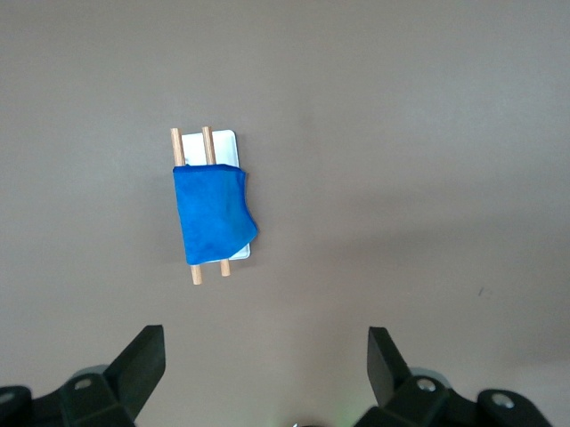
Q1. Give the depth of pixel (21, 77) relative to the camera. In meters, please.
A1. about 0.618 m

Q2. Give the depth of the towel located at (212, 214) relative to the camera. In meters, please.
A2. about 0.537 m

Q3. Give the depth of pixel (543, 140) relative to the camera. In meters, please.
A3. about 0.646 m

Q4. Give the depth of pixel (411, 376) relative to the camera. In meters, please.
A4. about 0.113 m

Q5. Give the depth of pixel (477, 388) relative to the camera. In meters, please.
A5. about 0.716 m

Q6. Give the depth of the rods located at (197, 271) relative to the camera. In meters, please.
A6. about 0.547 m

